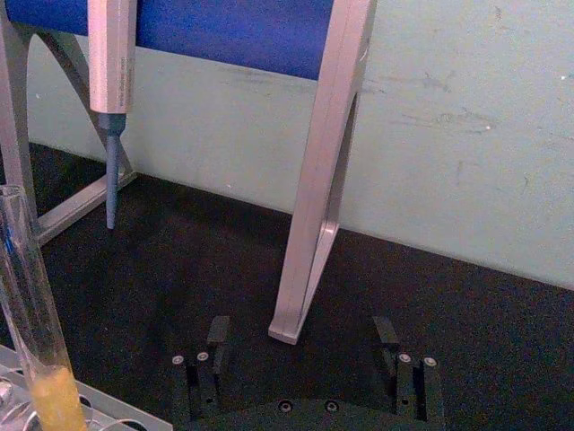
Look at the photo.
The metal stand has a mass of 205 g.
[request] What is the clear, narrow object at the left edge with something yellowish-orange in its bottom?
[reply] It is a transparent tube, like a test tube.
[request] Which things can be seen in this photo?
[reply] A clear tube, a hanging pipette-like tool, a metal stand, a blue panel, a wall and gripper jaws.
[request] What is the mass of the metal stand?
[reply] 205 g
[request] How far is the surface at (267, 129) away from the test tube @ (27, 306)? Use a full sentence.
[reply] Between the surface at (267, 129) and the test tube @ (27, 306), the distance is 0.300 m.
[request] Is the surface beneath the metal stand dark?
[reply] Yes, it is black.
